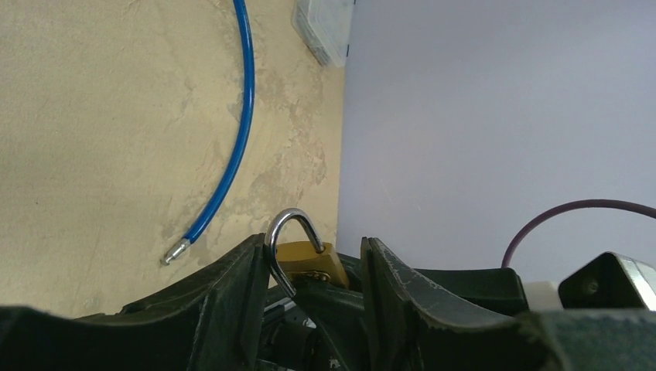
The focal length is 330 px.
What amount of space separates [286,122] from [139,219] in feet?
0.923

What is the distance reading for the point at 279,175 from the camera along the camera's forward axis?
516 mm

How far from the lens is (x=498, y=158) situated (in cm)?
64.6

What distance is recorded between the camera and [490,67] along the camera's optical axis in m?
0.662

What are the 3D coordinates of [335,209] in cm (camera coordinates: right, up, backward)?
(0.5, -4.5, -72.6)

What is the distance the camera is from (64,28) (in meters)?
0.240

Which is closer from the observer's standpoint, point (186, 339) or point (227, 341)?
point (186, 339)

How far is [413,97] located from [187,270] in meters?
0.571

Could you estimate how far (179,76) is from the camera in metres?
0.335

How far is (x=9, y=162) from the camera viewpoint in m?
0.215

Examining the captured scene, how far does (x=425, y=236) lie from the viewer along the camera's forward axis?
69.3cm

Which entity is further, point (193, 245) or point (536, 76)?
point (536, 76)

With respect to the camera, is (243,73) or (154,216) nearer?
(154,216)

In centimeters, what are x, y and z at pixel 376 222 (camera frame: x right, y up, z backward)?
(9.6, -7.7, -73.9)

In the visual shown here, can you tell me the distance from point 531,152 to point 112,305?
68.1cm

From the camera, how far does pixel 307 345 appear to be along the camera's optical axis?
1.449ft

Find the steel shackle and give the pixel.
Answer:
(291, 214)

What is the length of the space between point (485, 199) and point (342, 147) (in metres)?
0.327
